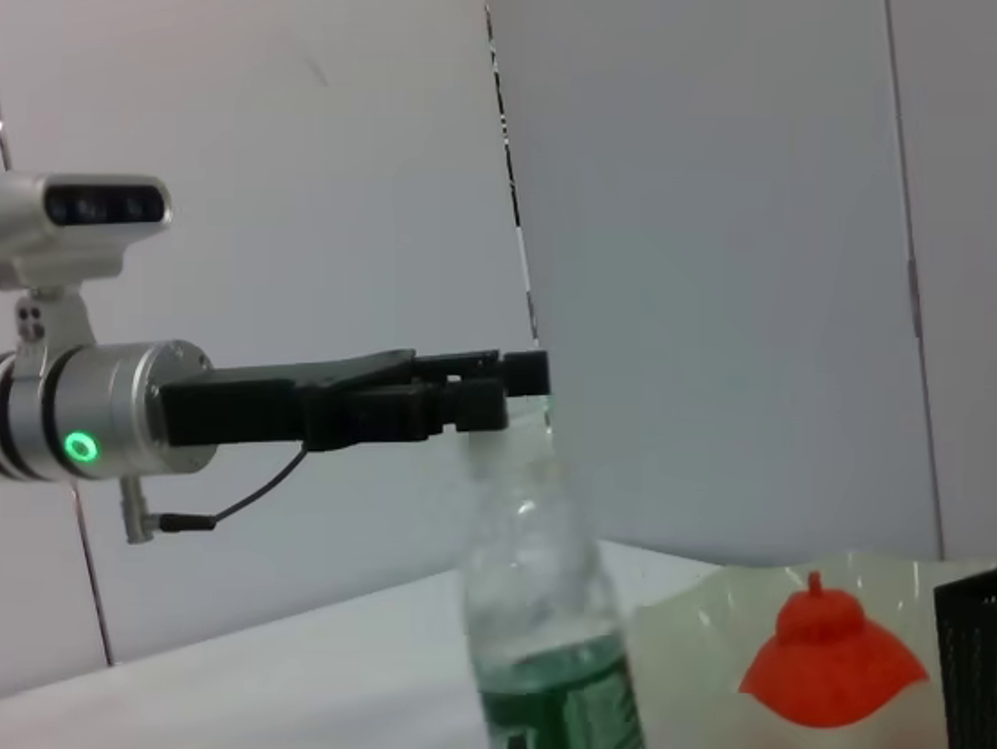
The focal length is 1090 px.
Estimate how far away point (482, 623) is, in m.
0.42
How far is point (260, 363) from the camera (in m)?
0.86
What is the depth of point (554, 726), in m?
0.40
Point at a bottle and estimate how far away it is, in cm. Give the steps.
Pixel: (545, 623)
Opposite edges: (472, 654), (620, 625)
Size in pixels = sqrt((620 - 472)**2 + (654 - 625)**2) = 151 px
Real size ~ 5.9 cm
Depth = focal length * real size / size in pixels = 1090 * 5.9 / 151 = 42.6 cm
